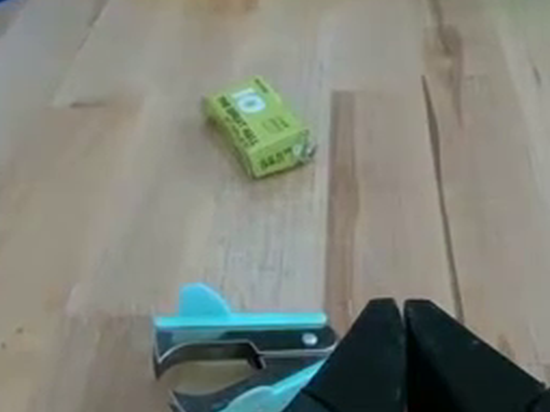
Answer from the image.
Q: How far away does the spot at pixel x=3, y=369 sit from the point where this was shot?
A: 8.9 inches
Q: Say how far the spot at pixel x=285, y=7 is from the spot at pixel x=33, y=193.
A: 7.2 inches
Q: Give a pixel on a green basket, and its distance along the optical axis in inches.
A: Not in the image
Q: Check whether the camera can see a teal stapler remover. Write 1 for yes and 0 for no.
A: 1
